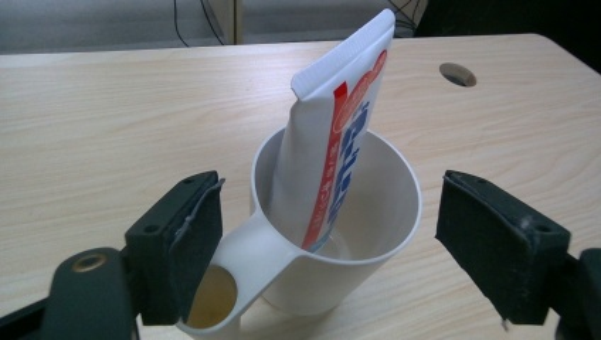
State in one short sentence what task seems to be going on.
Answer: The gripper seems to be either placing a tube in a cup or about to pick something up.
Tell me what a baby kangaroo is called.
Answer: A joey
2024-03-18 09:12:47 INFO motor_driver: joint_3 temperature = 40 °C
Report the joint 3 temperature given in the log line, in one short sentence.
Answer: The joint 3 temperature is 40 °C.
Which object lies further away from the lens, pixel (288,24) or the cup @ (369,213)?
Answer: pixel (288,24)
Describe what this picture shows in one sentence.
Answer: A white cup with a toothpaste tube standing in it sits on a light wooden surface, with the dark jaws of a gripper on either side.
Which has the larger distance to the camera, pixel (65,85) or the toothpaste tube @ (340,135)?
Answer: pixel (65,85)
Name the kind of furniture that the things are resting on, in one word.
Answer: Table
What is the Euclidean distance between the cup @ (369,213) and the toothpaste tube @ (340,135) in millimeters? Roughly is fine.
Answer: 86 mm
